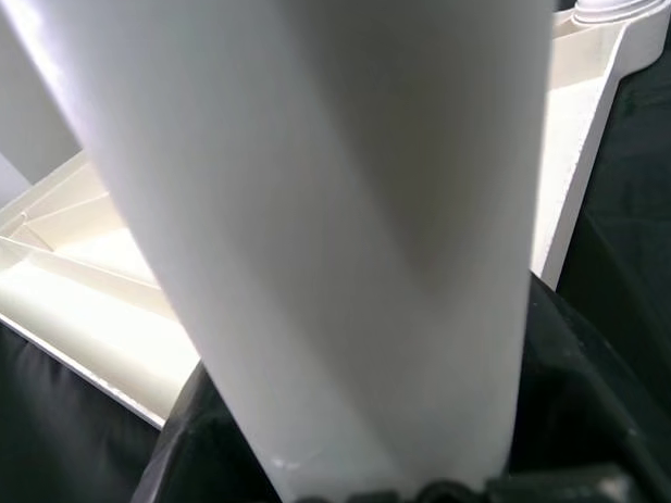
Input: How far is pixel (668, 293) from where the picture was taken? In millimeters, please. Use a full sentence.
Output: The distance from the camera to pixel (668, 293) is 179 millimeters.
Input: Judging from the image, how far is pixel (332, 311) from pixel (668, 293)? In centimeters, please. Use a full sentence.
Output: Taking depth into account, pixel (332, 311) and pixel (668, 293) are 18.4 centimeters apart.
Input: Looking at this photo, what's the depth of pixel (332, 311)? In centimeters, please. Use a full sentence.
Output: From the lens, pixel (332, 311) is about 5.6 centimeters away.
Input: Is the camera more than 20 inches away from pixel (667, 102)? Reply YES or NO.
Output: NO.
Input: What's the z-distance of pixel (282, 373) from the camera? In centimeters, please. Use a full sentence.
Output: The camera sees pixel (282, 373) at a depth of 6.1 centimeters.
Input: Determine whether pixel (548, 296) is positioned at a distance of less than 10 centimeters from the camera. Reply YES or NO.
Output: YES.
